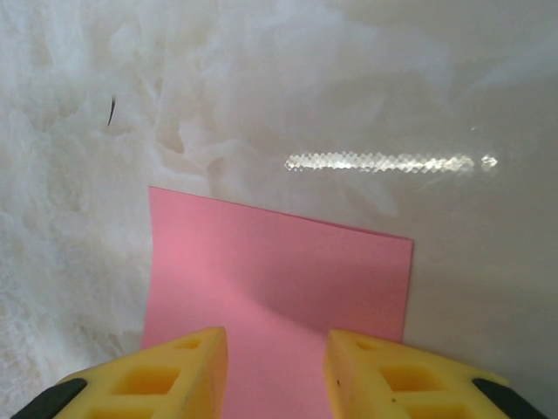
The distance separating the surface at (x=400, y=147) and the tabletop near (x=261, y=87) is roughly 3.9 cm.
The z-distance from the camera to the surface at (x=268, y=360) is 10.7 cm.
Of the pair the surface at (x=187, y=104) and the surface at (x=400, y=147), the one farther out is the surface at (x=187, y=104).
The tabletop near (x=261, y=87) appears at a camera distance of 8.8 cm.
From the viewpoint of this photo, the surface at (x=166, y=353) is 7.4 cm away.
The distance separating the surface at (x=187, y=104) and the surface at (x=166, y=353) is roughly 7.1 cm.
